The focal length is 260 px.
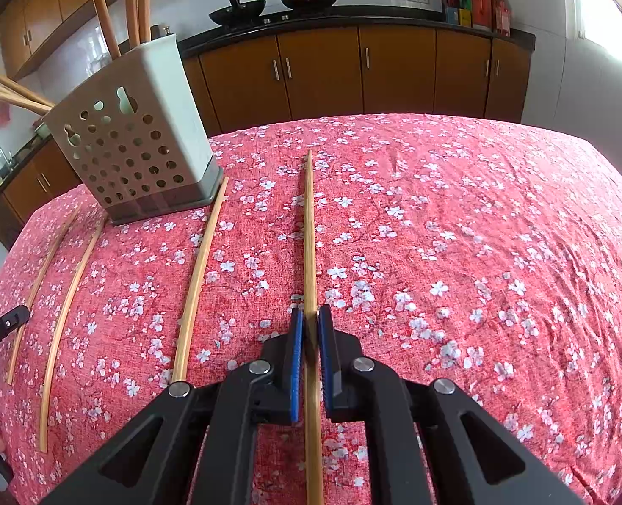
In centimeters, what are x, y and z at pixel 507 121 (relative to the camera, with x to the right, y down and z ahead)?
(129.8, -86.3, 119.5)

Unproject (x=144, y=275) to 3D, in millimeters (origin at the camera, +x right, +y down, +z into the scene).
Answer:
(-124, 17, 166)

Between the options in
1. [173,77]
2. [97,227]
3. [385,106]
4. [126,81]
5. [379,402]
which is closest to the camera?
[379,402]

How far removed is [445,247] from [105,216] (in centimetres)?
33.1

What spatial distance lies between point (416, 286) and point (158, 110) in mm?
199

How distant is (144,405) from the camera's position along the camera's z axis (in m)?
0.105

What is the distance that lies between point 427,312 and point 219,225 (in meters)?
0.153

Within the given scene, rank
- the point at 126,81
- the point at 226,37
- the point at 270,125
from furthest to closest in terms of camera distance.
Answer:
1. the point at 226,37
2. the point at 270,125
3. the point at 126,81

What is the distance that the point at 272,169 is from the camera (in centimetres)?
22.7

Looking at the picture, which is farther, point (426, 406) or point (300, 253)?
point (300, 253)

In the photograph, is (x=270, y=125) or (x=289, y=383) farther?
(x=270, y=125)

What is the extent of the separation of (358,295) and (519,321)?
9.7cm

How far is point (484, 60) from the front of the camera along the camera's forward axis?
90.8cm

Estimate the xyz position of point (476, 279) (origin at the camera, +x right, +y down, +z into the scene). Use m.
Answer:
(0.097, 0.016, 0.131)

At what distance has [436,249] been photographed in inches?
5.87

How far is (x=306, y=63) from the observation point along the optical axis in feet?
3.266

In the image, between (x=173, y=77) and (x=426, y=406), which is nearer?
(x=426, y=406)

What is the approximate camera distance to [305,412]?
101mm

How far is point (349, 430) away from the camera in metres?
0.094

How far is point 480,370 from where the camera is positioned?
9.9 cm

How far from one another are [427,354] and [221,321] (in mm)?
109

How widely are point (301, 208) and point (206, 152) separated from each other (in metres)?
0.103

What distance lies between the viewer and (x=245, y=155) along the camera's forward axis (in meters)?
0.252
